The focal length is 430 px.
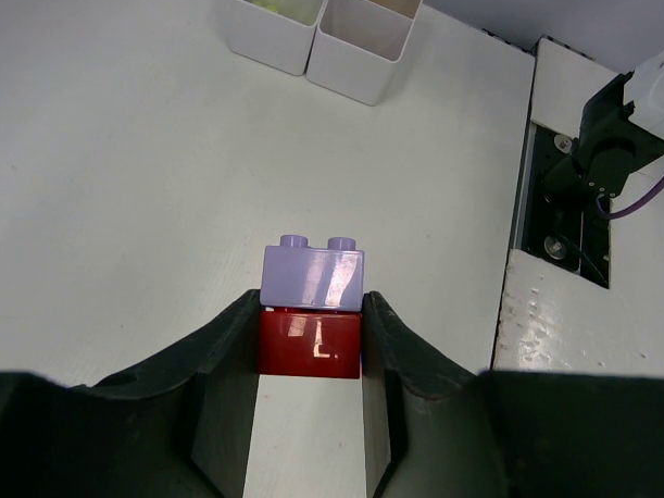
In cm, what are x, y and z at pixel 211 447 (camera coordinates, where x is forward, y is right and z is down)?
(8.0, -2.3, 3.8)

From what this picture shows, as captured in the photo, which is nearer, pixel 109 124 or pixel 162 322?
pixel 162 322

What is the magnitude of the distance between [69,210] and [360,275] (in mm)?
341

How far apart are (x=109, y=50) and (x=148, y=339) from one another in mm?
316

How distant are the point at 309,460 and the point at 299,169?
10.86 inches

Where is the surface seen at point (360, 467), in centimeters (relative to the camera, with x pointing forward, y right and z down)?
(34.5, 2.3, 17.8)

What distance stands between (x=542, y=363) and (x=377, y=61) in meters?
0.354

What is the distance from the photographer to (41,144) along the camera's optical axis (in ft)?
1.260

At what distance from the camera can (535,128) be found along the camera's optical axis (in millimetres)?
563

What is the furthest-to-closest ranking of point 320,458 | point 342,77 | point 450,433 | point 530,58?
point 530,58 > point 342,77 > point 320,458 > point 450,433

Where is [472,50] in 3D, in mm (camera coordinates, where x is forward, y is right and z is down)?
(600, 197, -279)

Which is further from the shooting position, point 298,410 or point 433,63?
point 433,63

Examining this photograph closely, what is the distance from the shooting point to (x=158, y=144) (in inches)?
16.35

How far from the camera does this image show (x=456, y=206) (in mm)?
480

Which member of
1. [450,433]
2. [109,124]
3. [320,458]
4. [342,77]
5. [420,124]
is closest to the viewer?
[450,433]

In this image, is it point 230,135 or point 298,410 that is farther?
point 230,135

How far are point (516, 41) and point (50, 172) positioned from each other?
67.8cm

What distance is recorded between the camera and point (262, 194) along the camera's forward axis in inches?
16.64

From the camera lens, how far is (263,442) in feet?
1.095

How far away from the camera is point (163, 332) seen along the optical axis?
347 millimetres

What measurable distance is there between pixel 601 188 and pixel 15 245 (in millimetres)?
559

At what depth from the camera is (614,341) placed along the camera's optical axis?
0.461m

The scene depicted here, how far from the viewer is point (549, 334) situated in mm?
443
